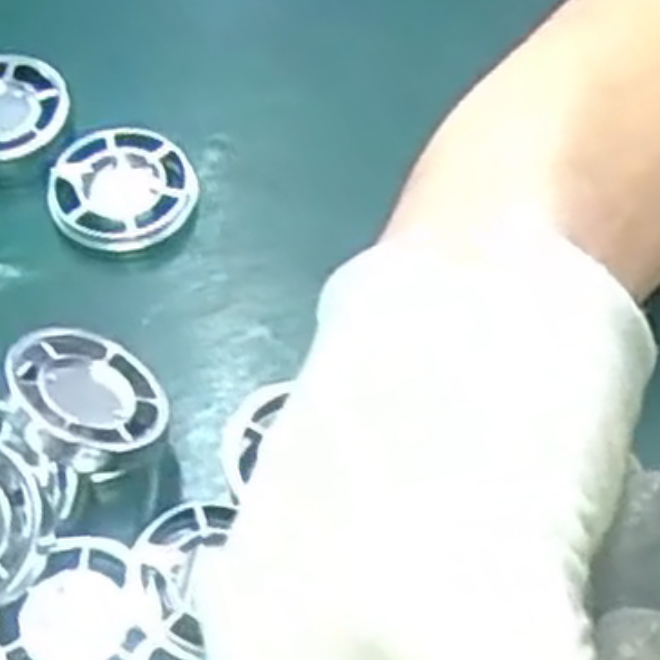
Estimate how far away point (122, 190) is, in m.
0.355
